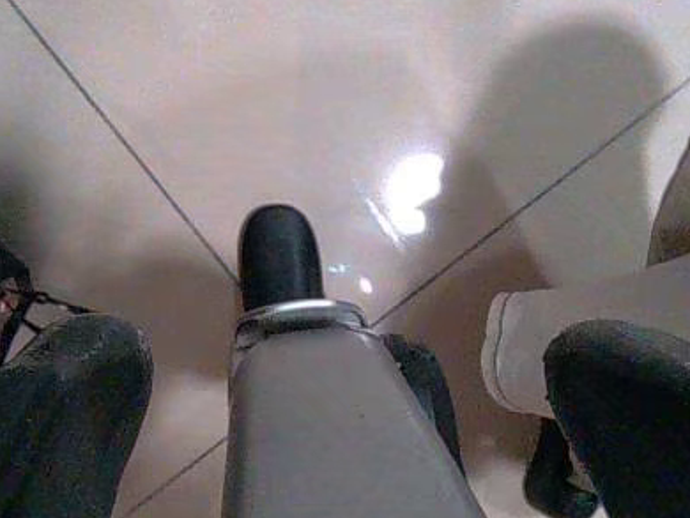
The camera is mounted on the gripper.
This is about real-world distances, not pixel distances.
The estimated distance from point (593,361) to point (52,423) is 7 cm.
The estimated distance from point (9,59) to point (363,60) is 29 cm.
The estimated distance from point (462,147) to point (505,324) is 20 cm.
Along the camera's viewing axis, point (505,324) is 48 cm out.
